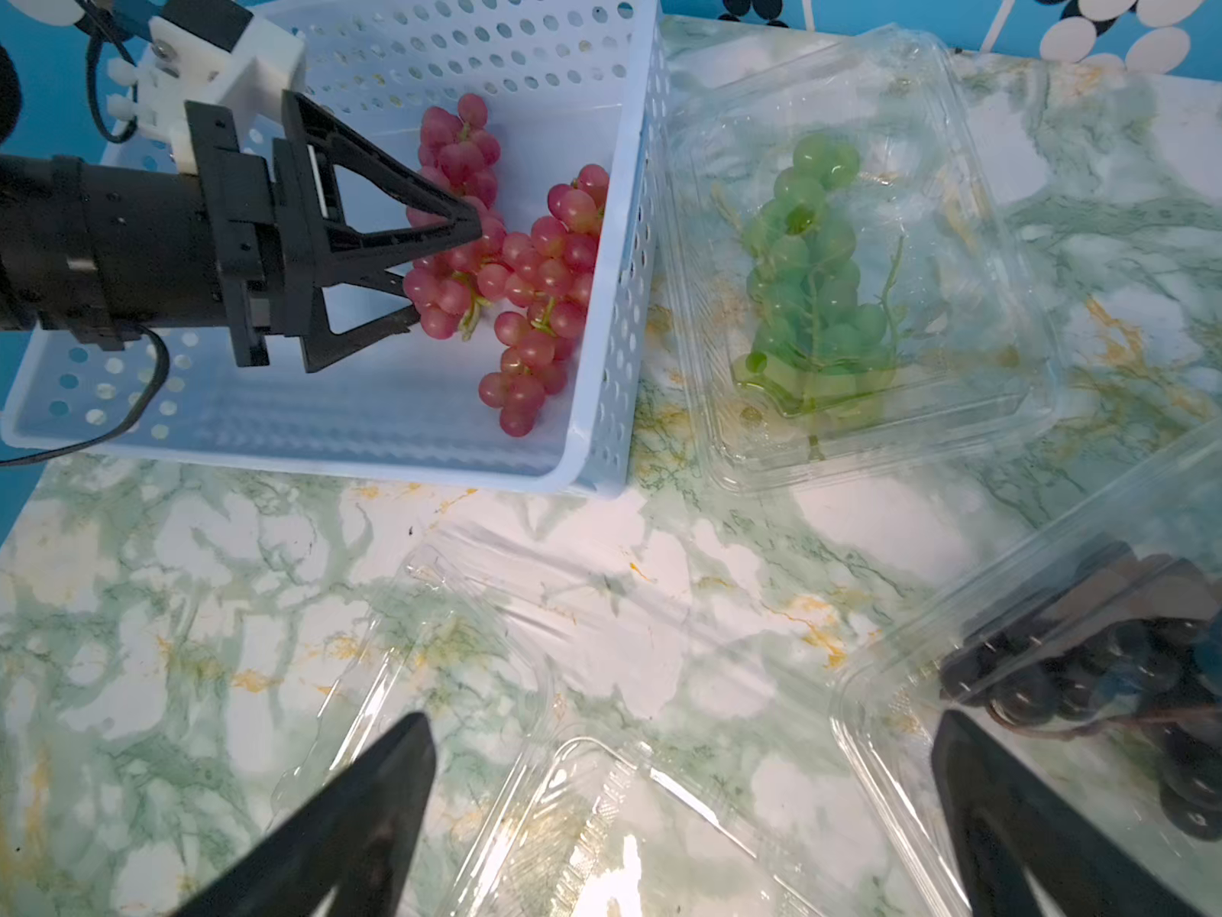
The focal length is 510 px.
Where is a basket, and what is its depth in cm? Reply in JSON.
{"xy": [561, 62], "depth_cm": 30.1}
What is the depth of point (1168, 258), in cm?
23.7
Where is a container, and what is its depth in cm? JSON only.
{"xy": [867, 338], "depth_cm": 23.1}
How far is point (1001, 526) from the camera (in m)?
0.23
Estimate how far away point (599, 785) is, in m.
0.24
